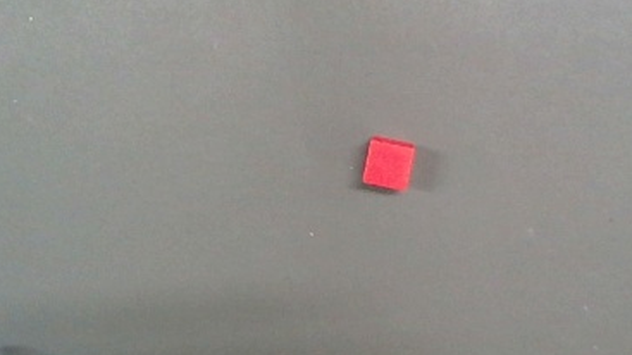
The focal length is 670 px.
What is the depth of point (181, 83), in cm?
55.9
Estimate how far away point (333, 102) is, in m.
0.56
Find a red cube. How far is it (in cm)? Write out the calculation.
Pixel: (390, 161)
Edges: (384, 189), (394, 140)
Apparent size = sqrt((394 - 384)^2 + (189 - 140)^2) = 50 px
Actual size: about 4.1 cm
Distance from the camera = focal length * actual size / apparent size = 670 * 4.1 / 50 = 54.9 cm
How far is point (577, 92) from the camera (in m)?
0.56
